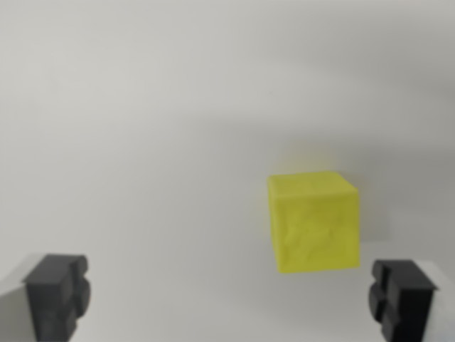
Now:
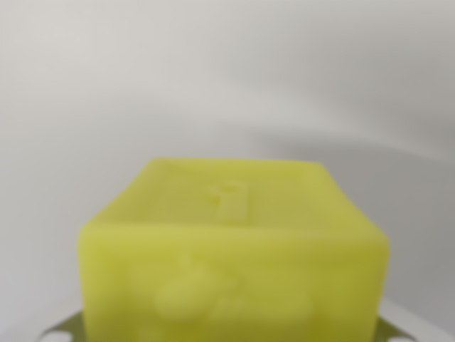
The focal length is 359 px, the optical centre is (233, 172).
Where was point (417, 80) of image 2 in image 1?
[418, 129]
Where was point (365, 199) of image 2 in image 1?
[394, 208]
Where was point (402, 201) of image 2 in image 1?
[419, 206]
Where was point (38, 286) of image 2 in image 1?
[181, 291]
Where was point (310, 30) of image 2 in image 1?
[345, 108]
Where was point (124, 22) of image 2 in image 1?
[230, 119]
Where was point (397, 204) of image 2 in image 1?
[416, 208]
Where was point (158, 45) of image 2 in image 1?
[251, 129]
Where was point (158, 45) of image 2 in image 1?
[252, 129]
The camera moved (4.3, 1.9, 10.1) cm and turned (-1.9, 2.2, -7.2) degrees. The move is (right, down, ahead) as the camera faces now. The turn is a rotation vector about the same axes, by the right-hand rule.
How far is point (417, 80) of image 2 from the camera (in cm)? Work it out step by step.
In image 1: (418, 129)
Lens distortion: small
Without the rotation = (418, 129) rotated by (1.9, -2.2, 7.2) degrees = (406, 140)
Shift in y = 140 − 80 = 60 px
Pixels from centre = 140 − 172 = -32 px
Depth = (focal length × move down − pixels from centre × move ahead) ÷ shift = (359 × 1.9 − (-32) × 10.1) ÷ 60 = (682.1 − (-323.2)) ÷ 60 = 1005.3 ÷ 60 = 16.8 cm
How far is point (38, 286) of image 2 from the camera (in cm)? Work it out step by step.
In image 1: (181, 291)
Lens distortion: small
Without the rotation = (181, 291) rotated by (1.9, -2.2, 7.2) degrees = (154, 270)
Shift in x = 154 − 38 = 116 px
Pixels from centre = 154 − 233 = -79 px
Depth = (focal length × move right − pixels from centre × move ahead) ÷ shift = (359 × 4.3 − (-79) × 10.1) ÷ 116 = (1543.7 − (-797.9)) ÷ 116 = 2341.6 ÷ 116 = 20.2 cm
